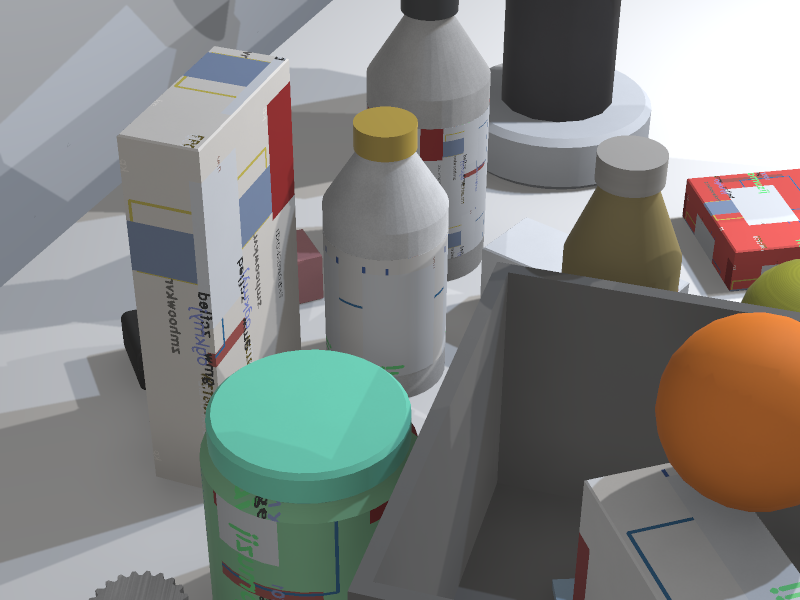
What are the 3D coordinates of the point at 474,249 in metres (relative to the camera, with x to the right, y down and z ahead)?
(0.041, -0.028, 0.847)

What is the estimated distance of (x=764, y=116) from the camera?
100.6 centimetres

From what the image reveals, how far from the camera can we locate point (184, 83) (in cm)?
64.4

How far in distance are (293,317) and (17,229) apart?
1.435 ft

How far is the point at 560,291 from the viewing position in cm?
63.5

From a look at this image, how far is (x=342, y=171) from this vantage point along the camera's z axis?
0.72m

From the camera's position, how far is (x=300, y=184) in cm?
93.1

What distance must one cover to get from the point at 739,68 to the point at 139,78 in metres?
0.47

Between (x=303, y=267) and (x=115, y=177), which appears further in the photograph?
(x=115, y=177)

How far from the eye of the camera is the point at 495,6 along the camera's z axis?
1.15m

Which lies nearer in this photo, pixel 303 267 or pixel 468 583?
pixel 468 583

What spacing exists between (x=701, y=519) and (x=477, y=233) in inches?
11.98

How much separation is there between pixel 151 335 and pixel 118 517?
89mm

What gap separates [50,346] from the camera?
0.79 meters

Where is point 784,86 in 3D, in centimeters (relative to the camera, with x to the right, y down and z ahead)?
(26.3, -14.6, 104.2)

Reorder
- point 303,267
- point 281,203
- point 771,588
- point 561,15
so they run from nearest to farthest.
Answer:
point 771,588, point 281,203, point 303,267, point 561,15

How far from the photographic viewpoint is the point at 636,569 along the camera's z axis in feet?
1.81
